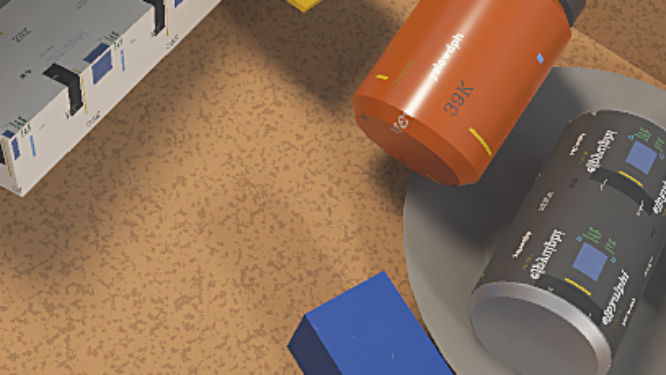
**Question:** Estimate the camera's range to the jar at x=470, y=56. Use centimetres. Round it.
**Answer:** 45 cm.

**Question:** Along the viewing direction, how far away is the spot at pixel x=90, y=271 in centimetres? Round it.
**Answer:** 47 cm.

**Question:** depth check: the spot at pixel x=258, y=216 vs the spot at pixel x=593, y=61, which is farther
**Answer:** The spot at pixel x=593, y=61.

